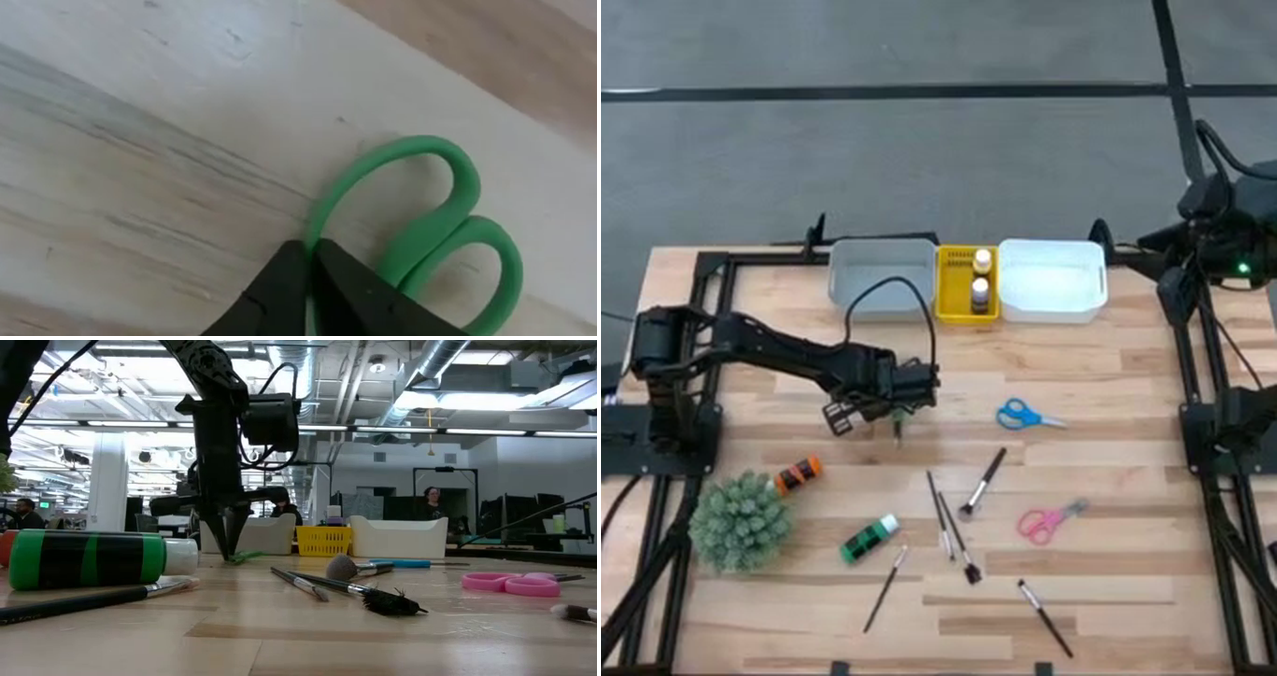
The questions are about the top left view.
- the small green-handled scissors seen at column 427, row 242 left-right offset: 1.1 in to the right.
